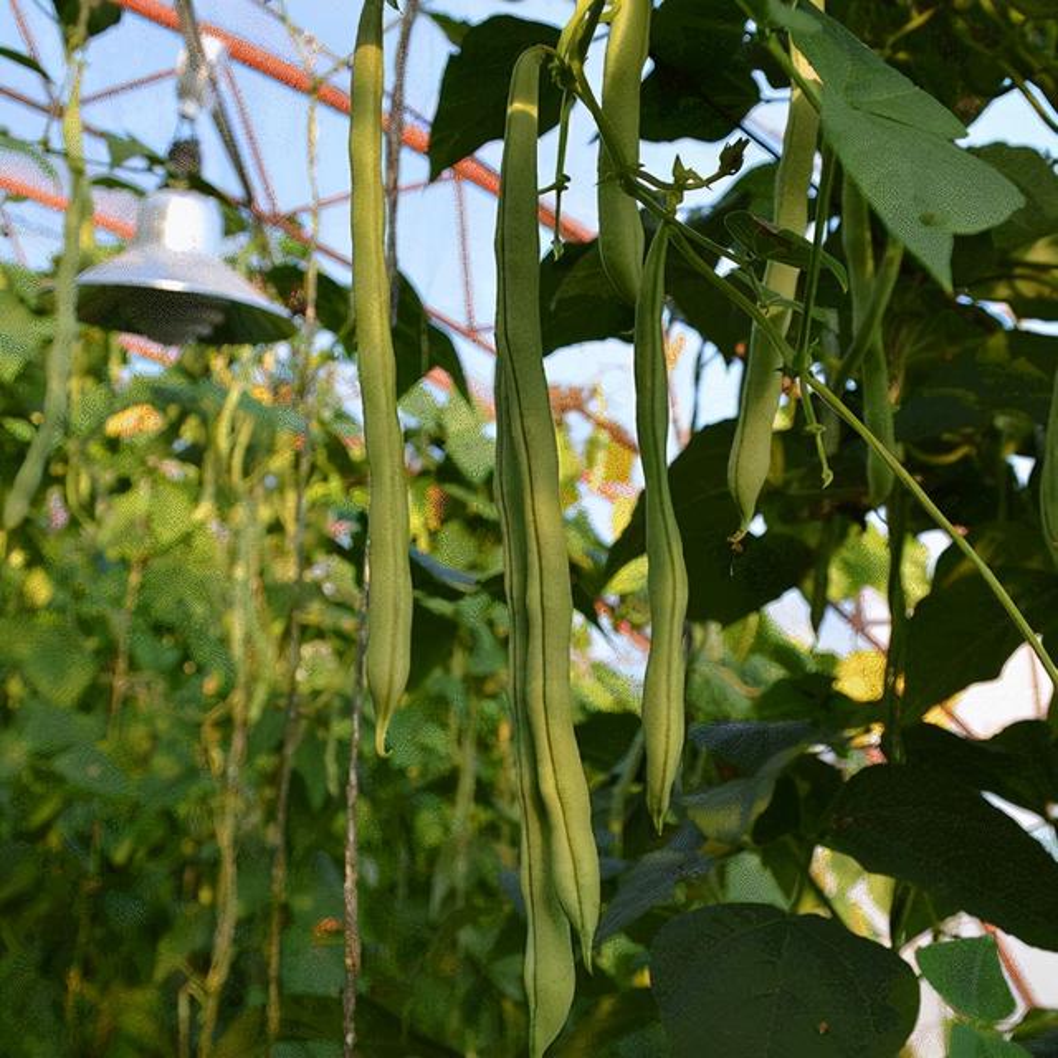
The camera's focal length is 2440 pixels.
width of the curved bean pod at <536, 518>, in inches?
0.5

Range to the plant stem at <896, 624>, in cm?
89.4

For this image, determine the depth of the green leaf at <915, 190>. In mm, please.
532

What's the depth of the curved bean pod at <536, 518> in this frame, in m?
0.599

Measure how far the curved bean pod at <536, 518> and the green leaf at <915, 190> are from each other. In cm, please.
12.8

